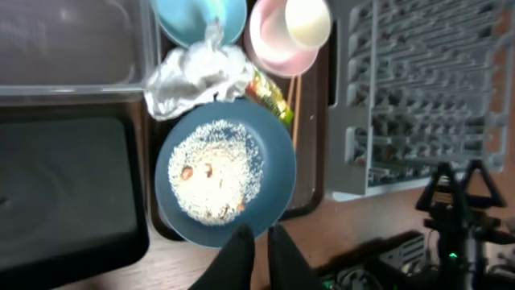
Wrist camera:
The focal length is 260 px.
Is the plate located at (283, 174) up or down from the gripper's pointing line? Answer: down
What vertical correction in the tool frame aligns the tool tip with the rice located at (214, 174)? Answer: 5.3 inches down
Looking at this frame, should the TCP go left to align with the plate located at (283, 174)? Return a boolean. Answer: false
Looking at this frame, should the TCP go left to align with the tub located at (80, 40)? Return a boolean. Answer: true
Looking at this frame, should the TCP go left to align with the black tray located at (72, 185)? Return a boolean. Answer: true
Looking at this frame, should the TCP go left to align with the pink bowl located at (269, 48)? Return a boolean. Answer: false
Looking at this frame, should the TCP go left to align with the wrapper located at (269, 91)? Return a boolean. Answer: false
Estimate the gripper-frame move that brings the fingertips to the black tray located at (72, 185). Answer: 8.6 inches left / 4.1 inches down / 7.1 inches forward
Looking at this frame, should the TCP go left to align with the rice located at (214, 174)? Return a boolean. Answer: true
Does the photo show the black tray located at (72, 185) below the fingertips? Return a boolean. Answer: false
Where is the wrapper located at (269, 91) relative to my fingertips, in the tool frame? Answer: 0.6 inches right / 1.2 inches down / 13.1 inches forward
